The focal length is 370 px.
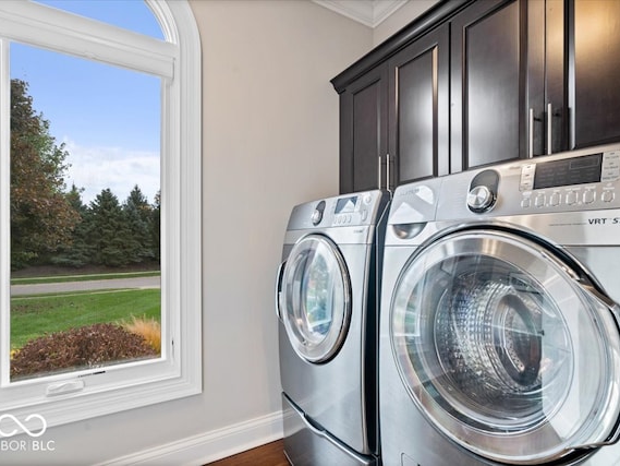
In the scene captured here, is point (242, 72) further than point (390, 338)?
Yes

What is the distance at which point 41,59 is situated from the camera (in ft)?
5.29

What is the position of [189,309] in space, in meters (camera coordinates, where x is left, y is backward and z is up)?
(0.59, -1.83, -0.37)

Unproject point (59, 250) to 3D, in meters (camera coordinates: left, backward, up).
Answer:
(1.09, -1.65, -0.08)

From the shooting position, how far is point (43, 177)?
1614 millimetres

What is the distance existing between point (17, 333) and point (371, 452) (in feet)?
4.87

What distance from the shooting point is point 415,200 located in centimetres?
114

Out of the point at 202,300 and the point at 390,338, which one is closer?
the point at 390,338

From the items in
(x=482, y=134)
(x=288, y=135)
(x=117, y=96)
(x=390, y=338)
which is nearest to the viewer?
(x=390, y=338)

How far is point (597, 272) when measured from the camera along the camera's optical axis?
708 mm

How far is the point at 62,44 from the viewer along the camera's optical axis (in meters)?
1.60

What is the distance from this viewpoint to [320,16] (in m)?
2.29

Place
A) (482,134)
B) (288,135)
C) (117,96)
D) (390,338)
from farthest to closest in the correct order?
(288,135) > (117,96) > (482,134) > (390,338)

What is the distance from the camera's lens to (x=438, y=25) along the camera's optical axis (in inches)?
62.4

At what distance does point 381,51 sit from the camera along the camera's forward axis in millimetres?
1897

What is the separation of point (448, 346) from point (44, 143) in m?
1.78

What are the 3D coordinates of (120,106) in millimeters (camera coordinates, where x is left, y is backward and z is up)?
(902, -1792, 602)

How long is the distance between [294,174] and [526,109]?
1240 mm

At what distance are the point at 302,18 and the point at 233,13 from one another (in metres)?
0.44

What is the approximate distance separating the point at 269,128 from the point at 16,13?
115 cm

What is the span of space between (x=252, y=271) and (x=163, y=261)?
447mm

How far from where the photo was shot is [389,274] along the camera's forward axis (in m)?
1.17

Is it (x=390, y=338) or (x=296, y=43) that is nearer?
(x=390, y=338)
